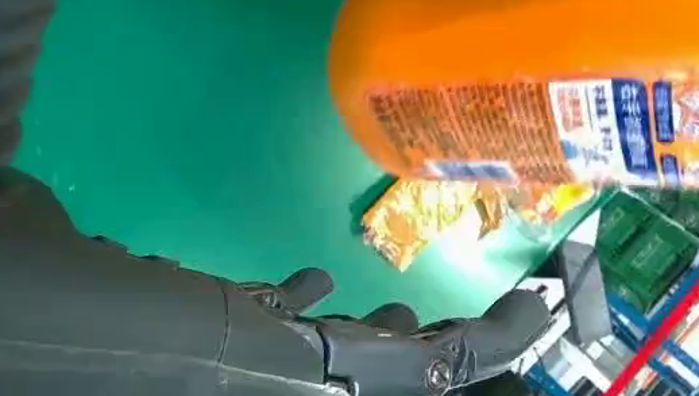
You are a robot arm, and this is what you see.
- Could you estimate how far the surface at (369,296) is from the camera, in centimeters?
- 57.2 cm from the camera.
- Which lies at a shorter distance from the camera: the surface at (432,311) or the surface at (321,19)?
- Should be the surface at (321,19).
- how far away is the surface at (525,241) from the camera in this shot
(Unit: centimeters)
- It's 76.2 cm away.
- What distance separates the surface at (466,193) from the camera, in centimeters?
- Its depth is about 54.9 cm.
